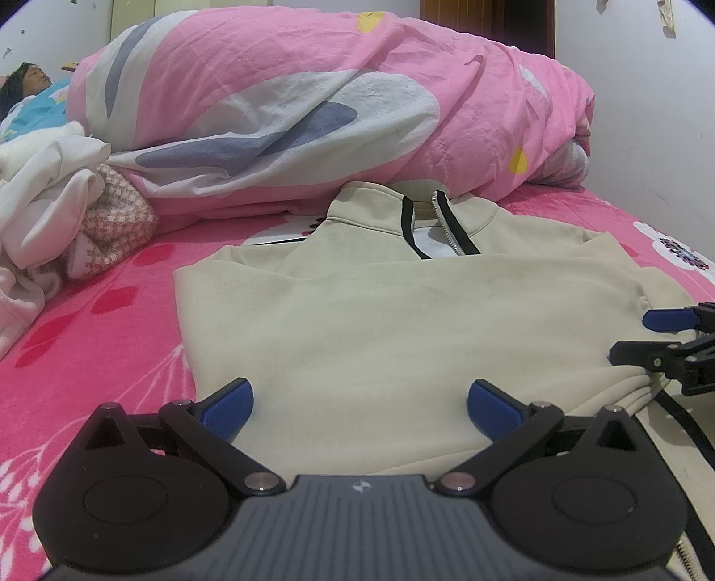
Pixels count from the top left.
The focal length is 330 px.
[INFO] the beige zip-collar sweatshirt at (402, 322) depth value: 199mm
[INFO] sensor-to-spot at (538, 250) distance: 317mm
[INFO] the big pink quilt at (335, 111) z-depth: 282mm
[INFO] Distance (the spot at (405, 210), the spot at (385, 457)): 256mm
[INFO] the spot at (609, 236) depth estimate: 335mm
